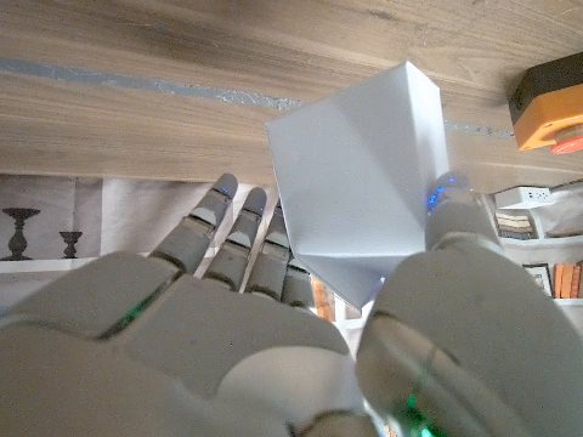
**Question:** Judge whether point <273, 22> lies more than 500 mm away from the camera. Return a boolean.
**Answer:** False

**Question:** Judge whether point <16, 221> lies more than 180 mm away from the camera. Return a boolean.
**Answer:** True

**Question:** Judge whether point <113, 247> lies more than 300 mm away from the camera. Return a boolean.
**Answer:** True

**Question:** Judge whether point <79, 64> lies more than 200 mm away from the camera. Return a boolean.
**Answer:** True

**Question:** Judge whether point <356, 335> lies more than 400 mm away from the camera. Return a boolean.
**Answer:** True

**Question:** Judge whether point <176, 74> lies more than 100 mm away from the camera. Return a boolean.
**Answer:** True

